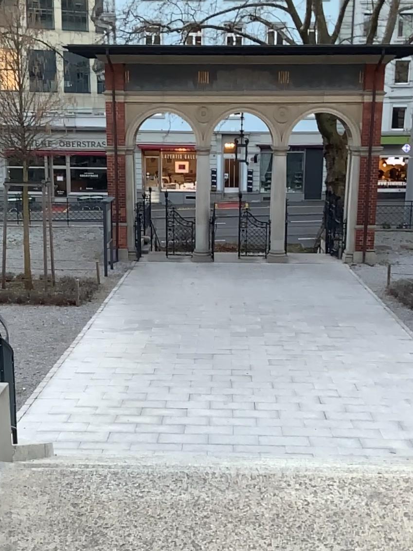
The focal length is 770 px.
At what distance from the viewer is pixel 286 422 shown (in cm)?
436

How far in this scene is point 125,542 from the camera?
113 inches

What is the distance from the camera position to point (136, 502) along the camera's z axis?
3.19 meters

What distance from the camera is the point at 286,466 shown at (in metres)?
3.56

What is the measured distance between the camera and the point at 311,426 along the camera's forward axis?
4295 mm

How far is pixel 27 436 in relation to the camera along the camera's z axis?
4.05 meters

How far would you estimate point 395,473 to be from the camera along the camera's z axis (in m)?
3.46
